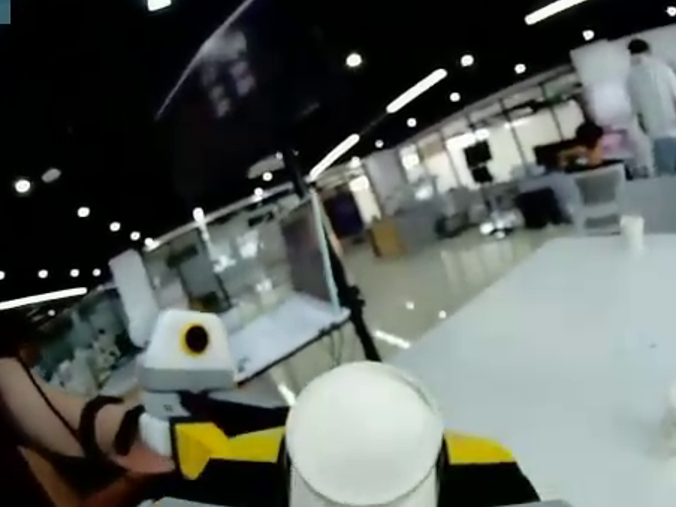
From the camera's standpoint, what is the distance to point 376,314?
3.508 metres

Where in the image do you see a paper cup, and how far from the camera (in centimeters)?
(364, 453), 8.1 centimeters

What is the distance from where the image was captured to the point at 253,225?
5267 mm

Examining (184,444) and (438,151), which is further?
(438,151)

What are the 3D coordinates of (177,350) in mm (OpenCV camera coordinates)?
(-121, 68, 207)

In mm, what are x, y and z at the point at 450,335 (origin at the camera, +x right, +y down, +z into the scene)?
(252, 181, 662)

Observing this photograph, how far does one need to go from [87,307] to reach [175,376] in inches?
240.07

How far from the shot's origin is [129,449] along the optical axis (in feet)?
0.583

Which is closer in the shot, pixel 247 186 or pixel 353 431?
pixel 353 431

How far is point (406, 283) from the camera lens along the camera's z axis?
4.218 m

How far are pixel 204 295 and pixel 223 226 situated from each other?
49.60 inches

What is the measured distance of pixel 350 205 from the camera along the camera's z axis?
213.12 inches

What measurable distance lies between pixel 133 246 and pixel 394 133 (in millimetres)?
5124

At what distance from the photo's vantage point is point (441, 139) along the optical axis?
500.1 cm

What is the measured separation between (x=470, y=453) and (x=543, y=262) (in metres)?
0.951

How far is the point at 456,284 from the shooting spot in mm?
3396

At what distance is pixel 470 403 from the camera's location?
41.9 cm

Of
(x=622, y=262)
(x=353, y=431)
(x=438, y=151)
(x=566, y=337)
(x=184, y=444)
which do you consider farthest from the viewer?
(x=438, y=151)
